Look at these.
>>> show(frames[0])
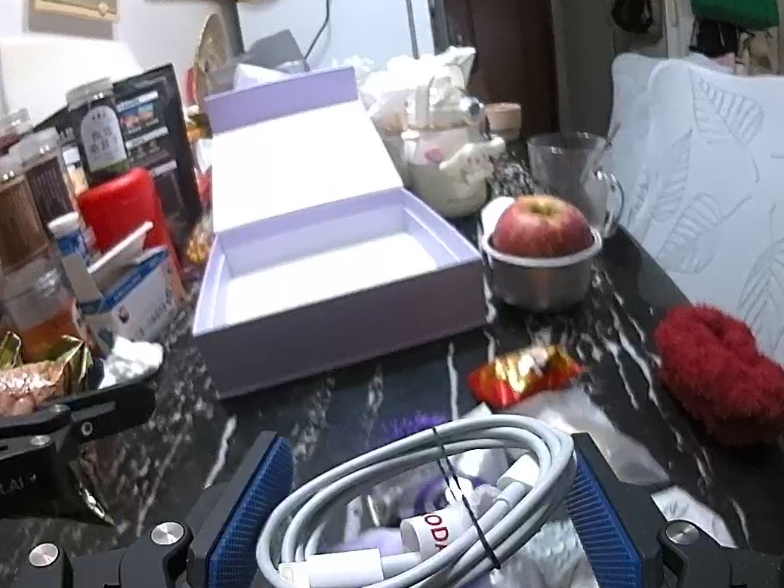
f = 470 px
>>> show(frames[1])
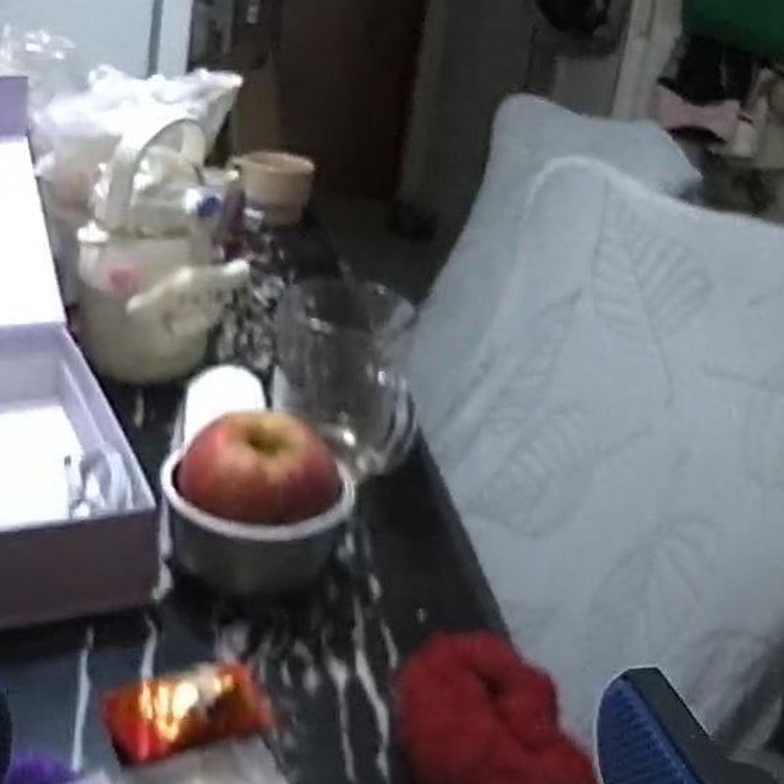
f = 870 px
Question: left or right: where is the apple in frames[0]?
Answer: right

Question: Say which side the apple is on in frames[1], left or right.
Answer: left

